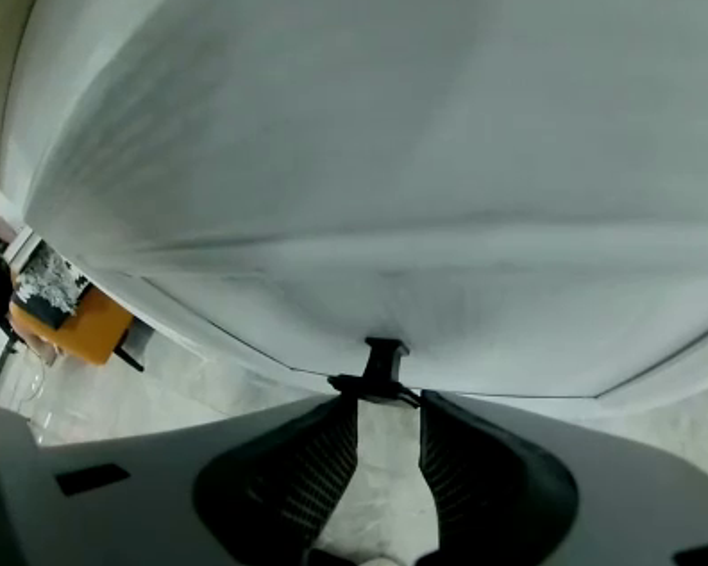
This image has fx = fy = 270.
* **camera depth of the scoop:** Not in frame
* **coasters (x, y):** Not in this picture
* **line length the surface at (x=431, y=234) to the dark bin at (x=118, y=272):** Dark bin not visible
* **small black handle position in the image:** (x=379, y=368)
